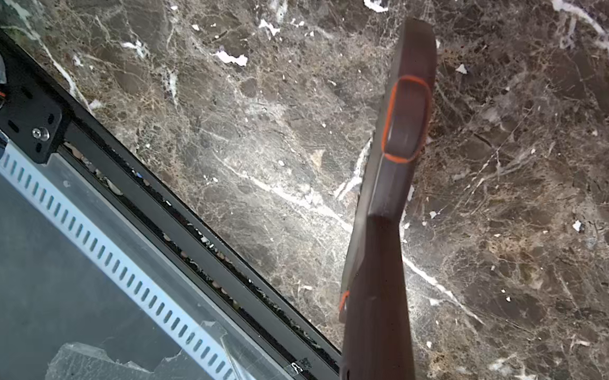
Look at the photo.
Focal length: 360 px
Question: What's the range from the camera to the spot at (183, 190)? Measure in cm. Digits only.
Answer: 39.0

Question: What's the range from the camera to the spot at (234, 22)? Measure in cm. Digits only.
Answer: 34.7

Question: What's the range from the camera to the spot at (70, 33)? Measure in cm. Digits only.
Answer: 41.9

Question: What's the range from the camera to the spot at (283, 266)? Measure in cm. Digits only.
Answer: 35.5

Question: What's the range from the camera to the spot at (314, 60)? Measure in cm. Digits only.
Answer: 32.1

